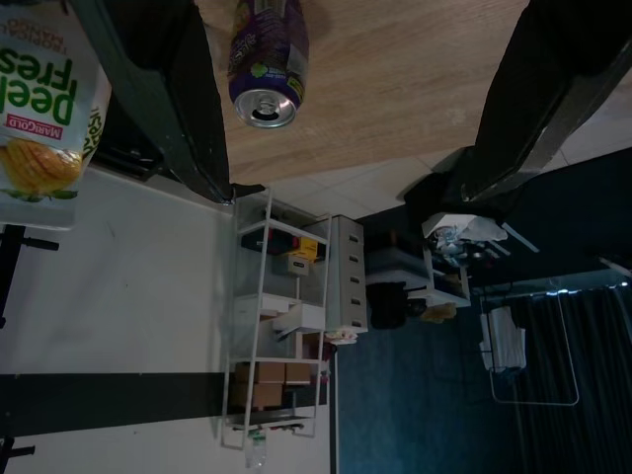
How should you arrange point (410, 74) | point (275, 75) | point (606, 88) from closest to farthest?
point (606, 88), point (275, 75), point (410, 74)

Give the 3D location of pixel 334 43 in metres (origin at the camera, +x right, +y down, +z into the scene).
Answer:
(0.018, -0.202, 0.392)

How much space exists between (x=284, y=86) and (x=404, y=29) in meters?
0.163

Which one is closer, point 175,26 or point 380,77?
point 175,26

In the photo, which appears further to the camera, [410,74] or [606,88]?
[410,74]

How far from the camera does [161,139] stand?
2.96 inches

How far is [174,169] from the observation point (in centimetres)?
8.5

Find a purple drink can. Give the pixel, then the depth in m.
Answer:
(267,57), 0.295 m

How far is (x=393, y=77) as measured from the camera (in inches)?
17.60

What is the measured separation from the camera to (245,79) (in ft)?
0.966

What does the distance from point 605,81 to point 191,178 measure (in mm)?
80

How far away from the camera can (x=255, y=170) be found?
649mm

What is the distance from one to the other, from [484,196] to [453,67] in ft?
1.302

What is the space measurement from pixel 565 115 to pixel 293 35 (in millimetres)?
294

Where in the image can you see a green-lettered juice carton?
(45, 109)

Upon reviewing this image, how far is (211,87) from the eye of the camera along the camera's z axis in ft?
0.281

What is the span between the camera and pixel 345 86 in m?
0.458

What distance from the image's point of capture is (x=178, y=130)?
73 mm

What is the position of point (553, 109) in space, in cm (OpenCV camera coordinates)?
(4.2, -2.4, 6.9)
